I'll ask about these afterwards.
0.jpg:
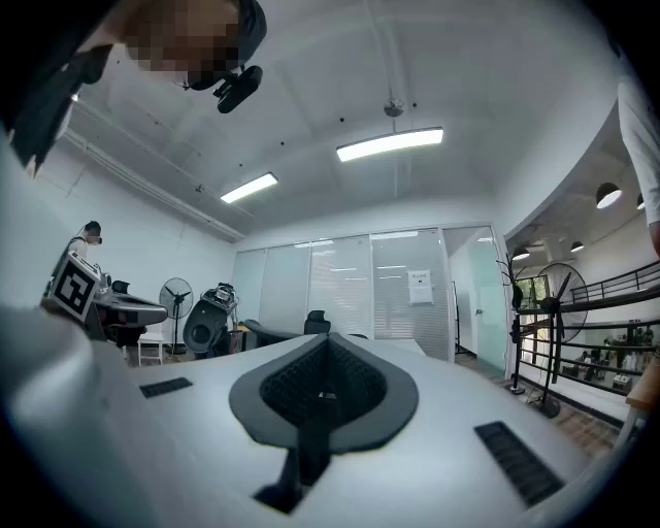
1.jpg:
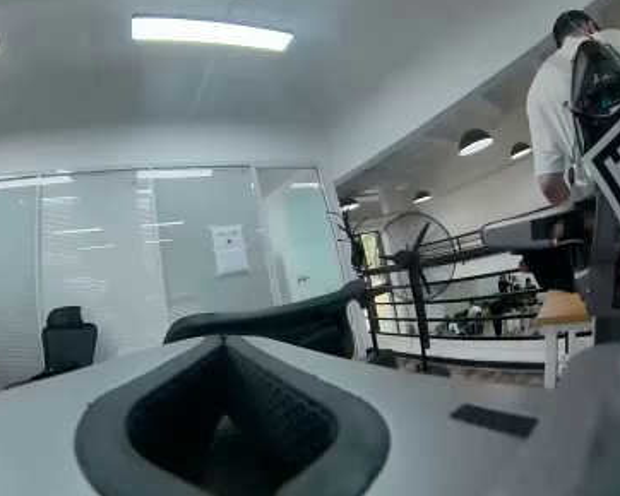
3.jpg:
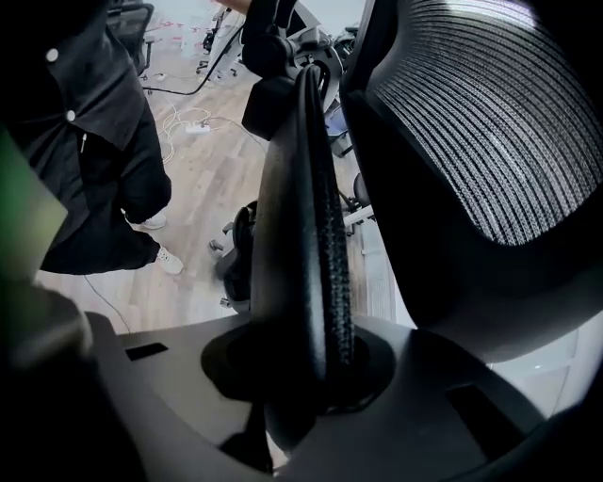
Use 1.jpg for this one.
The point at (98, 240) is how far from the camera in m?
Approx. 1.6 metres
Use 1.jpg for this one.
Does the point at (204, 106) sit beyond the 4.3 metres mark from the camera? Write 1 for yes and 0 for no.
0
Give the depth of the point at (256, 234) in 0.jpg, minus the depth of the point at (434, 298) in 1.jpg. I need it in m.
0.5 metres
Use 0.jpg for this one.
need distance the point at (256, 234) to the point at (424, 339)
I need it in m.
Approx. 3.6 metres
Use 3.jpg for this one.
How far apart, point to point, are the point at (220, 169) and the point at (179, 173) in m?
Approx. 0.3 metres
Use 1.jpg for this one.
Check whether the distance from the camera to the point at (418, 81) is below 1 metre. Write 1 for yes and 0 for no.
0
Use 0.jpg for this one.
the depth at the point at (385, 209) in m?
Approx. 2.3 metres
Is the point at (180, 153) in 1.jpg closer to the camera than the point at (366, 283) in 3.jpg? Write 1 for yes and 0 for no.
0
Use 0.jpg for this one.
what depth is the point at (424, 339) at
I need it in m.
Approx. 1.7 metres
